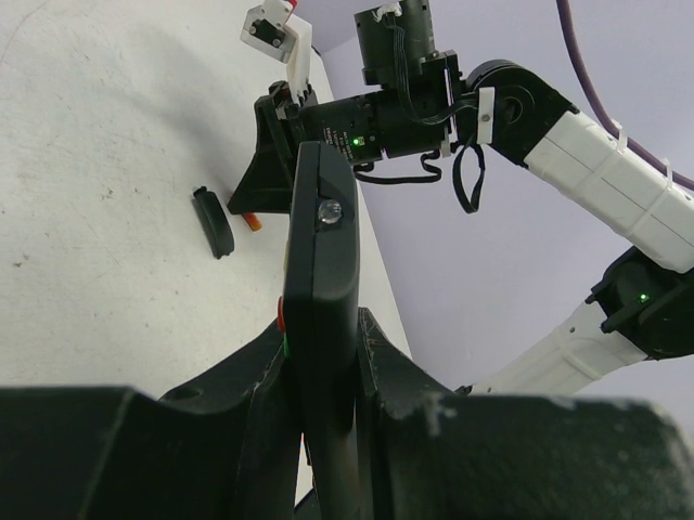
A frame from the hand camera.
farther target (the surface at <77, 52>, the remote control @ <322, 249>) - the surface at <77, 52>
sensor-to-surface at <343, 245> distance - 0.084 m
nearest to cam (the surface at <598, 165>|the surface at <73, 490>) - the surface at <73, 490>
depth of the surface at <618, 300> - 0.407 m
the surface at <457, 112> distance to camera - 0.317 m
